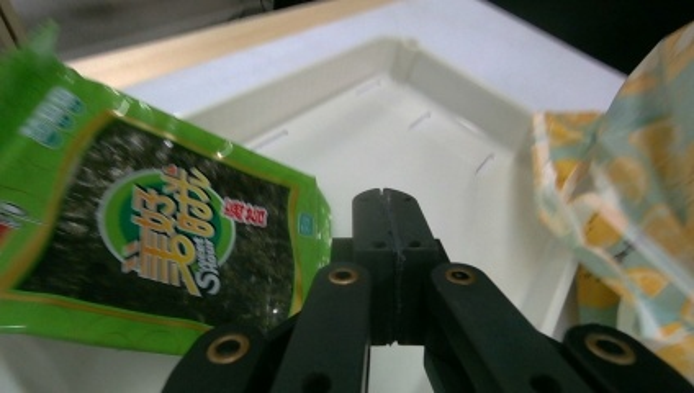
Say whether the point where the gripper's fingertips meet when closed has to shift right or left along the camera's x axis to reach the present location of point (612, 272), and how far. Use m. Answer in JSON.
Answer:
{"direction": "right", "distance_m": 0.126}

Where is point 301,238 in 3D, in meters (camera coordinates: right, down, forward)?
(-0.022, 0.022, 0.181)

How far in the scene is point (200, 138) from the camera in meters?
0.170

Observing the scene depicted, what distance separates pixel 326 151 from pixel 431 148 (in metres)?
0.085

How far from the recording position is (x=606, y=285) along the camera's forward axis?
7.58 inches

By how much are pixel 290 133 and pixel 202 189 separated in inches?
4.16

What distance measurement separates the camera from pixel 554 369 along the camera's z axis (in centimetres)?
4.9

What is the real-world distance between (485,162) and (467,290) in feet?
0.765

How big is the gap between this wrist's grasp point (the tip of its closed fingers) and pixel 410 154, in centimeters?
16.3

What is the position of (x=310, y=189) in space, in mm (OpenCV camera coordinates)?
(-20, -4, 197)

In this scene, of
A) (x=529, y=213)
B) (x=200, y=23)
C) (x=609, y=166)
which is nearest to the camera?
(x=609, y=166)

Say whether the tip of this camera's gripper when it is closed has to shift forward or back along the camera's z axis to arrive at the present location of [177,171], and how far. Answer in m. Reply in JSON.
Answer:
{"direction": "forward", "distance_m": 0.043}

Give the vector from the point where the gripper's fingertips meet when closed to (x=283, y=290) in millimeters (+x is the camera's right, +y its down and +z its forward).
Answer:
(-39, 36, 47)

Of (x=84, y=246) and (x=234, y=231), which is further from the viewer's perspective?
(x=234, y=231)

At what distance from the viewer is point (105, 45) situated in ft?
4.274

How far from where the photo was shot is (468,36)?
43.7cm

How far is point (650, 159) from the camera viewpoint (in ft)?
0.637

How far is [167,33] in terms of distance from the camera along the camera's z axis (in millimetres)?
1442

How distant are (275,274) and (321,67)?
162 millimetres

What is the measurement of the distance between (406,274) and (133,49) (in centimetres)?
32.7

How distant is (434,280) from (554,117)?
0.257 metres

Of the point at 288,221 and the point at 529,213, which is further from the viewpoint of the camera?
the point at 529,213

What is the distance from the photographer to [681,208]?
0.175 m

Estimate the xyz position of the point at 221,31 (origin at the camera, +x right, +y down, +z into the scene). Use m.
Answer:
(-0.124, -0.164, 0.354)

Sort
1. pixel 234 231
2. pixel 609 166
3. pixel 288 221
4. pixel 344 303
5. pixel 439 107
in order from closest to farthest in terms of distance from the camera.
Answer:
pixel 344 303
pixel 234 231
pixel 288 221
pixel 609 166
pixel 439 107

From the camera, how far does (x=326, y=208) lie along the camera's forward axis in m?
0.199

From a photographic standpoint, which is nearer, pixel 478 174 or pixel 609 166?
pixel 609 166
